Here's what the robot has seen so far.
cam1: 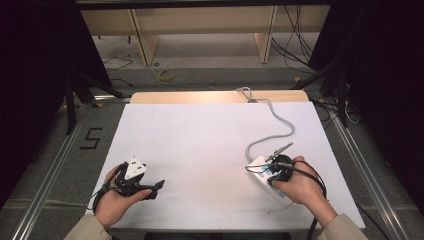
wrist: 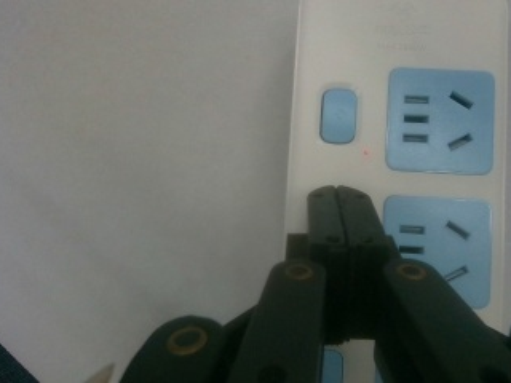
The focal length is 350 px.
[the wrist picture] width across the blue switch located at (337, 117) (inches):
0.4
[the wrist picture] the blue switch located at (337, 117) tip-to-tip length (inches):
0.7
